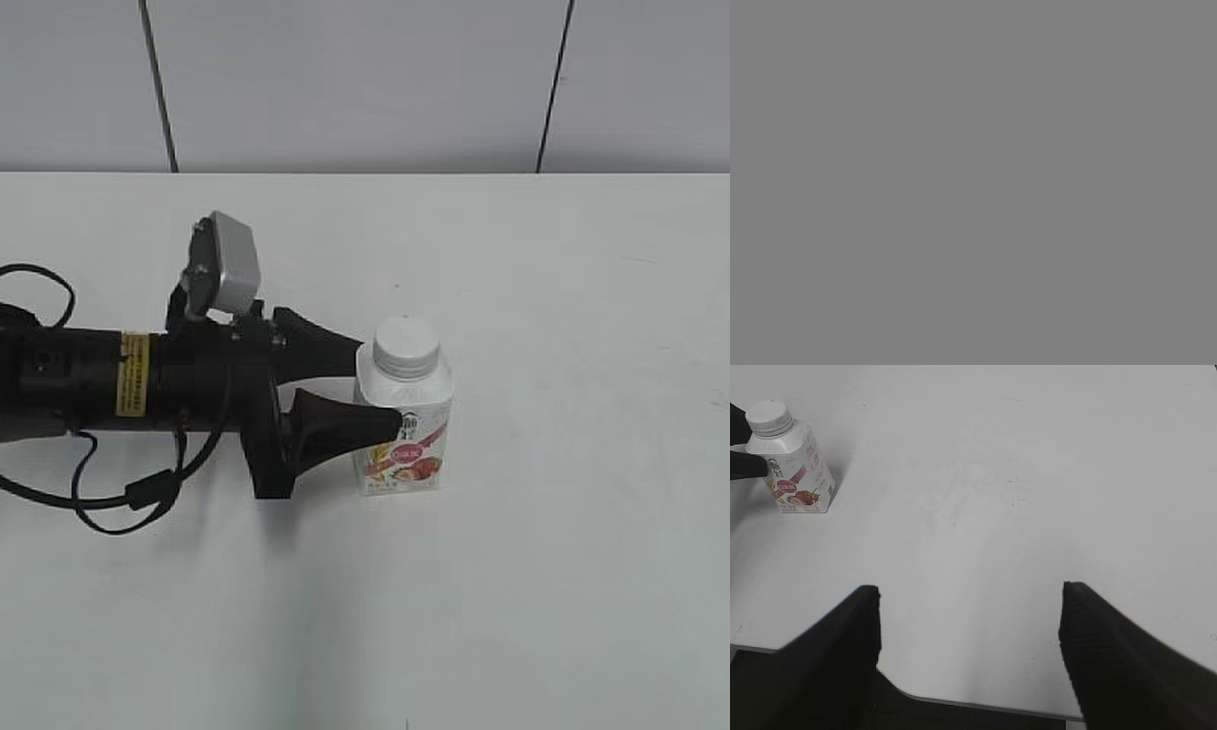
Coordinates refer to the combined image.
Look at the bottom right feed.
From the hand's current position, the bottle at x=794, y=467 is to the left.
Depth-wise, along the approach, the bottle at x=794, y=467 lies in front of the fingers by 28.8cm.
